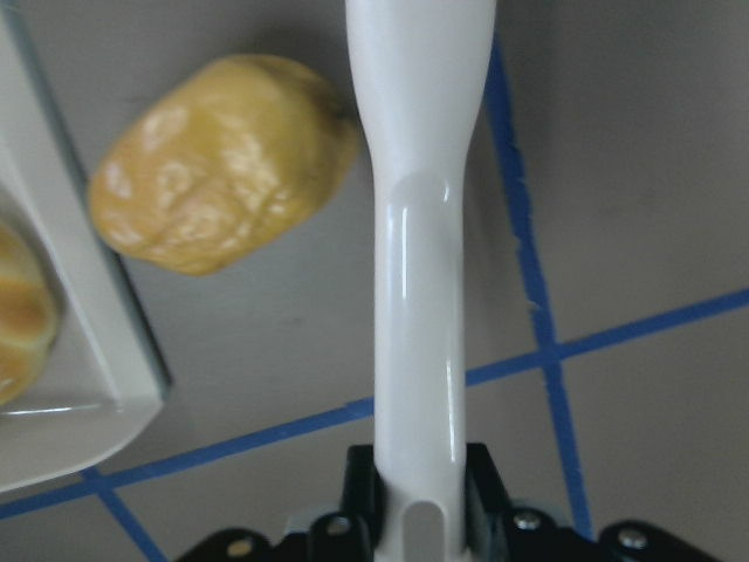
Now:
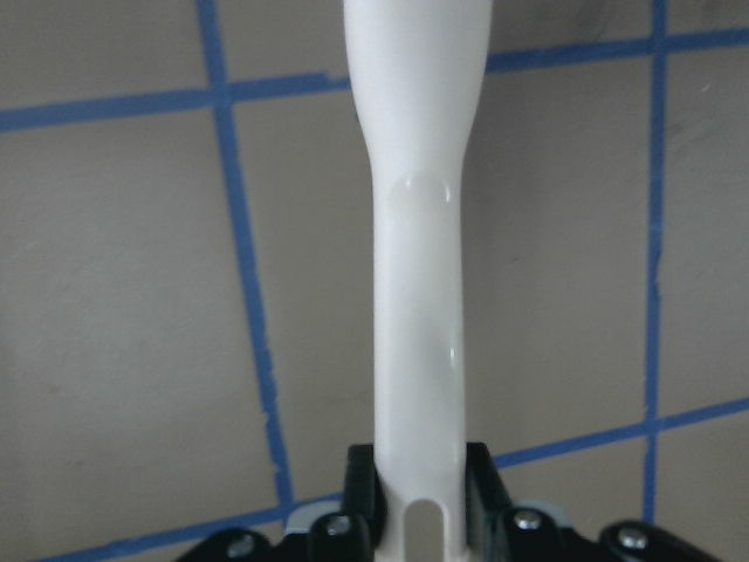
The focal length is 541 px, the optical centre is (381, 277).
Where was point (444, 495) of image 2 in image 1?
moved
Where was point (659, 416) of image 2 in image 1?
out of view
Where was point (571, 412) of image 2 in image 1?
out of view
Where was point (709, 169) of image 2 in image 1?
out of view
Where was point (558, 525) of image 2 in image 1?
on the gripper
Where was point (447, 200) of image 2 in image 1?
moved
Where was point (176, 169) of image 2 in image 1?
out of view
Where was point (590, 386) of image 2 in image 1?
out of view
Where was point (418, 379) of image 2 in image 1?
moved
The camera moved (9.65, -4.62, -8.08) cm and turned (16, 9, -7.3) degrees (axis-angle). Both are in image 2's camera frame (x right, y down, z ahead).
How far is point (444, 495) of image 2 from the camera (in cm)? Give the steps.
Same point in image 1: it moved, so can't triangulate
Depth by eye ≈ 14.4 cm
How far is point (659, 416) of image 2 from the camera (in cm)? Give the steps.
Same point in image 1: out of view, so can't triangulate
Depth by eye ≈ 37.2 cm
